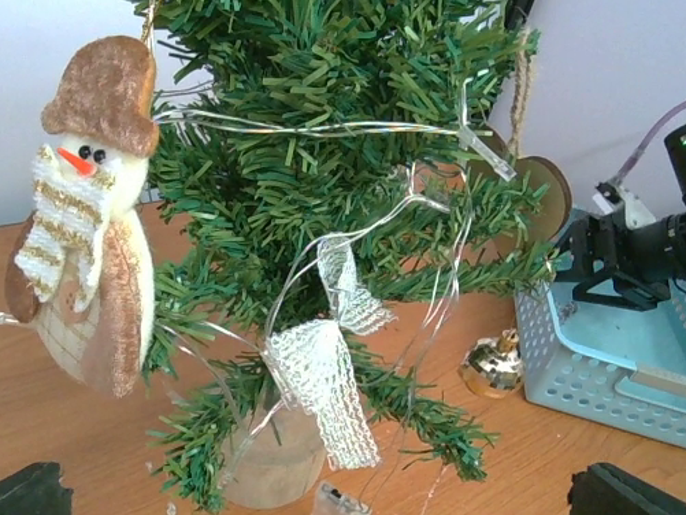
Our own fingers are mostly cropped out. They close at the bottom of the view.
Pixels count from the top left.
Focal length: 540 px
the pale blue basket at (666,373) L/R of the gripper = right
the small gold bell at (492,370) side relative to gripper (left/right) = right
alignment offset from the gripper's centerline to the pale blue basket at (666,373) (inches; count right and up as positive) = 11.0, -6.3
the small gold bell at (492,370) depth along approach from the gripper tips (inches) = 7.8
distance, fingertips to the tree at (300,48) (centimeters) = 13.3
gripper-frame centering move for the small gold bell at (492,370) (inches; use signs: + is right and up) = 4.0, -3.8
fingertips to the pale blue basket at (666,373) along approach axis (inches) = 11.7
